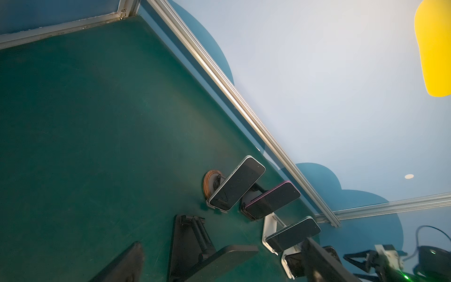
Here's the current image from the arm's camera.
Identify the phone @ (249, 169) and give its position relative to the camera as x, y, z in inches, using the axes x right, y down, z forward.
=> (2.3, 1.7, 13.8)
